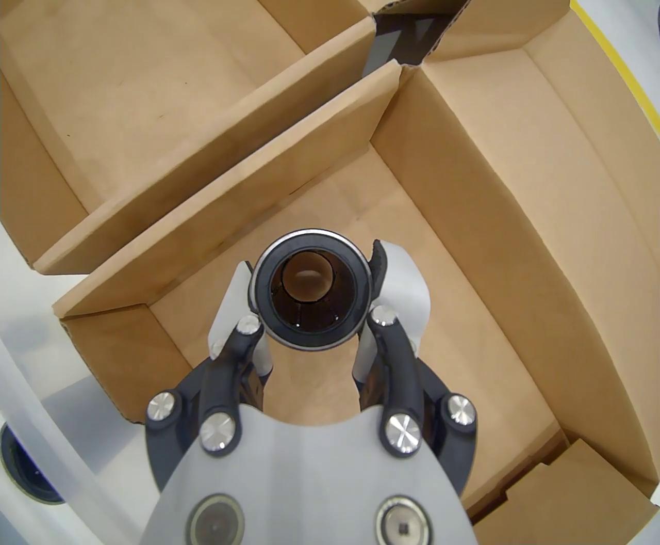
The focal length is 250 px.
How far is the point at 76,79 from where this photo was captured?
17.6cm

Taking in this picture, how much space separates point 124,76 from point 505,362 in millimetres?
371

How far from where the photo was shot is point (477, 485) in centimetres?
18.5

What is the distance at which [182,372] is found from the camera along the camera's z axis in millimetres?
165

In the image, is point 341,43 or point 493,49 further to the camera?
point 493,49

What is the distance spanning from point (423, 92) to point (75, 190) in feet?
0.804

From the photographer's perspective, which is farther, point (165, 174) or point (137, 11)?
point (137, 11)

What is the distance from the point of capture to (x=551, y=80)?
21.3 centimetres

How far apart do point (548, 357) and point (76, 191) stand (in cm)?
36.3

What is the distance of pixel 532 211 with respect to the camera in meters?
0.122

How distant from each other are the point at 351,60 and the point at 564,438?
0.329 metres

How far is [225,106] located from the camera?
0.590 feet

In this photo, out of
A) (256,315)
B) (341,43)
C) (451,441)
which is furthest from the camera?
(341,43)

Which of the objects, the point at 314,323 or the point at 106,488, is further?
the point at 106,488

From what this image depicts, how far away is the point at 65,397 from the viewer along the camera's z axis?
0.174 m

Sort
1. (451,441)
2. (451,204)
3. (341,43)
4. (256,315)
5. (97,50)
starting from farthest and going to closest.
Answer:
(97,50), (451,204), (341,43), (256,315), (451,441)

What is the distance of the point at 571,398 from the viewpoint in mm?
164

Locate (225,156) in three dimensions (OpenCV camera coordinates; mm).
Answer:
(-53, -57, 133)

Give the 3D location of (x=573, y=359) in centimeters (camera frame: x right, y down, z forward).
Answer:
(16.0, 6.2, 14.5)

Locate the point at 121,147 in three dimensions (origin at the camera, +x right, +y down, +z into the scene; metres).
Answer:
(-0.150, -0.085, 0.177)

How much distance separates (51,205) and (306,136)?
0.561 ft

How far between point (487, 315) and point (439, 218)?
86mm

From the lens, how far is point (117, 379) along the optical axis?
12.1cm
